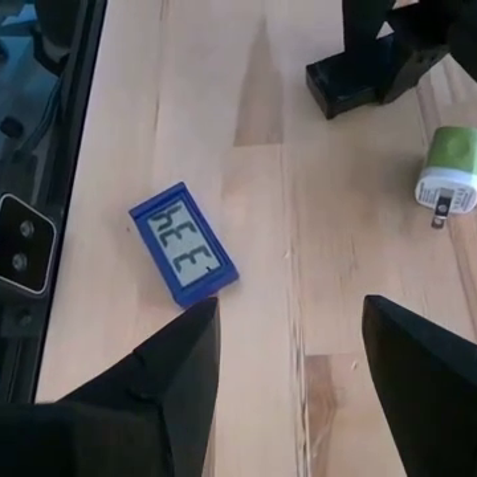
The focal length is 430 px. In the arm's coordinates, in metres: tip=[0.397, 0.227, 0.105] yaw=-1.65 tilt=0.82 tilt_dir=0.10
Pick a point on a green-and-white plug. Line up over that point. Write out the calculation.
Green-and-white plug: at (451, 168)
Where the gripper would land: (323, 374)
Error right in the picture ≈ 0.069 m
Error up in the picture ≈ 0.091 m
Picture right, in the arm's axes = (cos(yaw), sin(yaw)) = (cos(-1.65), sin(-1.65)) = (-0.079, -0.997)
Picture up, in the arm's axes = (-sin(yaw), cos(yaw)) = (0.997, -0.079)
Move = error right · picture right + error up · picture up = 0.069 · (-0.079, -0.997) + 0.091 · (0.997, -0.079) = (0.085, -0.076) m
Goal = tip + move = (0.397, 0.227) + (0.085, -0.076) = (0.482, 0.151) m
Distance to move = √(0.085² + (-0.076)²) = 0.114 m
Lined up before moving (within 0.02 m)? 0.114 ≥ 0.02, so no
